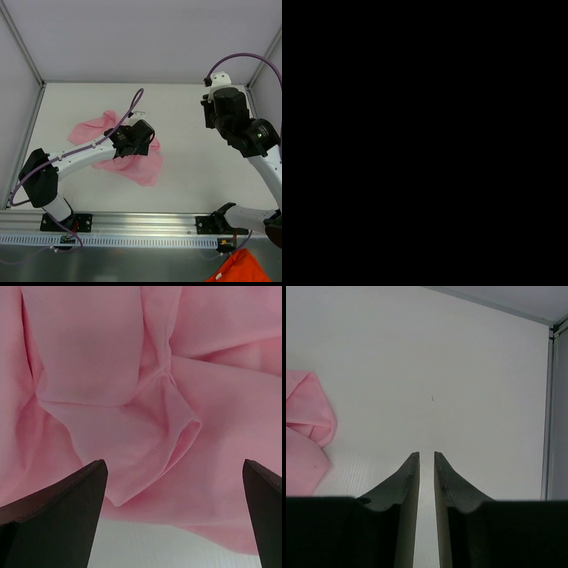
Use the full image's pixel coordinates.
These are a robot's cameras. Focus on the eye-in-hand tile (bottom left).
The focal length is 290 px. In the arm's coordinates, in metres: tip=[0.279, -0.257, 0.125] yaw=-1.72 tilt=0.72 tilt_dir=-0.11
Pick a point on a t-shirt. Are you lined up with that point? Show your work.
T-shirt: pixel (234, 420)
Going straight down, the gripper lands at: (178, 439)
Error right in the image ≈ 0.043 m
Error up in the image ≈ 0.014 m
Image right, in the arm's axes = (cos(yaw), sin(yaw)) = (cos(-1.72), sin(-1.72)) = (-0.149, -0.989)
Image up, in the arm's axes = (-sin(yaw), cos(yaw)) = (0.989, -0.149)
Move = error right × image right + error up × image up = 0.043 × (-0.149, -0.989) + 0.014 × (0.989, -0.149) = (0.007, -0.045) m
Goal = tip + move = (0.279, -0.257) + (0.007, -0.045) = (0.286, -0.302) m
Distance to move = √(0.007² + (-0.045)²) = 0.046 m
Lined up (within 0.02 m)? 0.046 ≥ 0.02, so no
